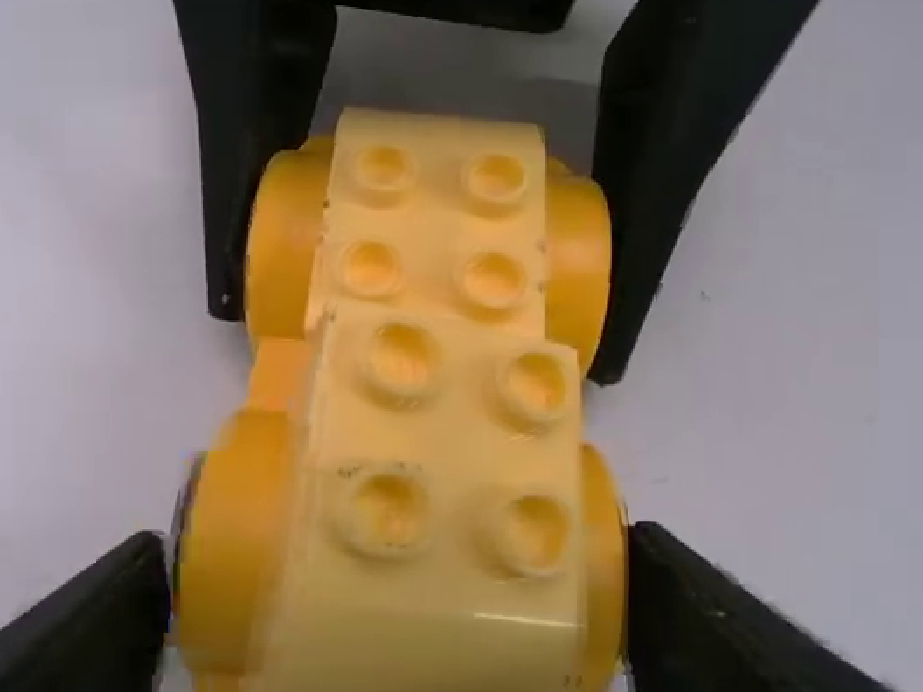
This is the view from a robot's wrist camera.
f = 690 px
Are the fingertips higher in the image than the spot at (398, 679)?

yes

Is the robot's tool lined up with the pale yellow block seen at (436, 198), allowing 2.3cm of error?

no

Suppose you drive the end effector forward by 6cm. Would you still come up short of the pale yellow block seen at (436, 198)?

no

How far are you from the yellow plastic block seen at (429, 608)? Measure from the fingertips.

about 0.026m

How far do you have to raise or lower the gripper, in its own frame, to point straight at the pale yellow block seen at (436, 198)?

0.045m up

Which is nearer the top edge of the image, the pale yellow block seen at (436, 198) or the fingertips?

the pale yellow block seen at (436, 198)

